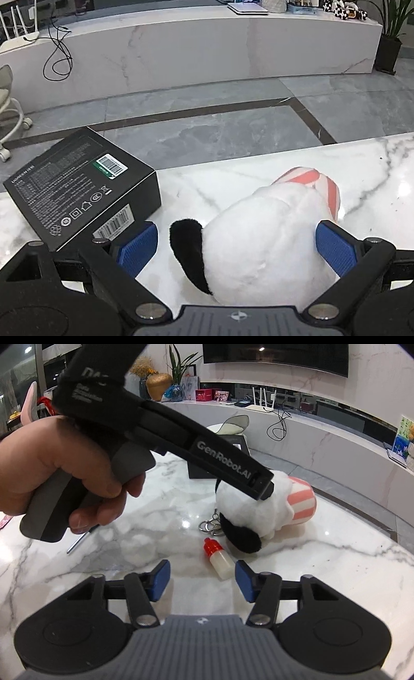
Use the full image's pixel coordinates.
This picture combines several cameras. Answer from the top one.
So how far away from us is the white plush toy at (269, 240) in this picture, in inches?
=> 5.8 in
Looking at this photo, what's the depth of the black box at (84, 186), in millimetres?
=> 209 mm
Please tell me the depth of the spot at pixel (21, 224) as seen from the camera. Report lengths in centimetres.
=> 23.5 cm
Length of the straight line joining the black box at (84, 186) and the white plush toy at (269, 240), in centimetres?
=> 14.2 cm
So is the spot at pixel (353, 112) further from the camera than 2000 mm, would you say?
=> no
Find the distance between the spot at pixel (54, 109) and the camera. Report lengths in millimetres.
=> 1175 mm
